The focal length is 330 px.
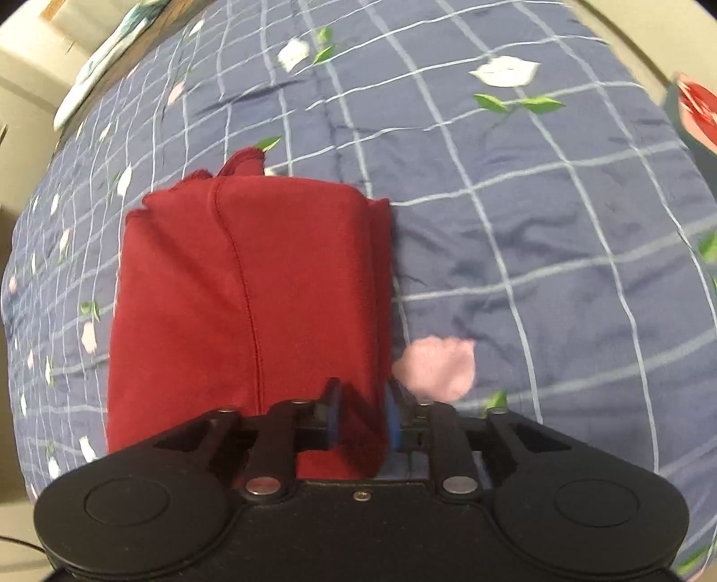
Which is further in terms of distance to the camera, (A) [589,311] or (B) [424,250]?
(B) [424,250]

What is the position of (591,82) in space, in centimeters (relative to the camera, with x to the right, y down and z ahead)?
(18.2, -18.0, 17.3)

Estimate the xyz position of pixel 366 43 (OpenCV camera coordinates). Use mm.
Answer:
(4, -261, 253)

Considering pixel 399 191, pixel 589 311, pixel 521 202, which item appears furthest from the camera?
pixel 399 191

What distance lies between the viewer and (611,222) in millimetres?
161

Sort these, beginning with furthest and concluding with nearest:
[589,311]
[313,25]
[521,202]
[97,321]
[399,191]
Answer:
[97,321]
[313,25]
[399,191]
[521,202]
[589,311]

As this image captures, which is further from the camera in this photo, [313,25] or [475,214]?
[313,25]

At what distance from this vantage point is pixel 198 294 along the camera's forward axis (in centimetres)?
18.5

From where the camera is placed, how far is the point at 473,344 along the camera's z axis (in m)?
0.185

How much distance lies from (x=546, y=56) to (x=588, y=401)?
0.881 feet

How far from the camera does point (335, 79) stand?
0.849ft

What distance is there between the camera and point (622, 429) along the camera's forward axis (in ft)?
0.456

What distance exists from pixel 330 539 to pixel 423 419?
0.057m

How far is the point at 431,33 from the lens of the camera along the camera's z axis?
0.229 metres

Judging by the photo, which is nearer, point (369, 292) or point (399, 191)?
point (369, 292)

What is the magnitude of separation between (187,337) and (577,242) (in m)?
0.239

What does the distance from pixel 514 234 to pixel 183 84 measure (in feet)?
1.572

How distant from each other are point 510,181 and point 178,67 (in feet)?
1.779

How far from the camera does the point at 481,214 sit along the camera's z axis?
0.631 ft

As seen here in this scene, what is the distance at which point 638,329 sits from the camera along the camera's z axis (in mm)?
146

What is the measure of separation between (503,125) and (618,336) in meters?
0.160

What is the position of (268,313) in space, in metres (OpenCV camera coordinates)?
(-0.049, 0.002, 0.169)

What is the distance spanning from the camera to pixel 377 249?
196mm
